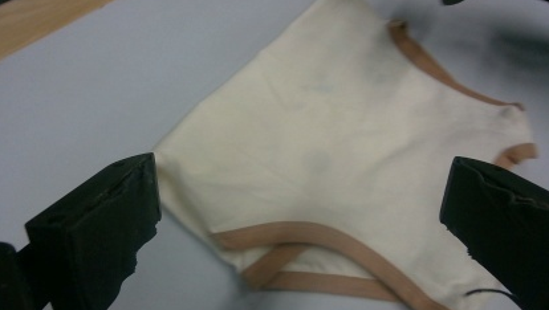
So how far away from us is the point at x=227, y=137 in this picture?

About 8.3 inches from the camera.

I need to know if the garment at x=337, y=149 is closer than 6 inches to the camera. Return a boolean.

False

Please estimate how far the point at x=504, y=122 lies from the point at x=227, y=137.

About 9.5 inches, straight-line.

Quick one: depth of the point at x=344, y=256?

It's roughly 6.9 inches from the lens.

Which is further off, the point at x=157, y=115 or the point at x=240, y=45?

The point at x=240, y=45 is farther.

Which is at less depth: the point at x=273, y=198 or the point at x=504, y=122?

The closer one is the point at x=273, y=198.

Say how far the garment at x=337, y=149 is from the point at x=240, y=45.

Roughly 5.2 inches.

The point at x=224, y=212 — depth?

7.1 inches or so.

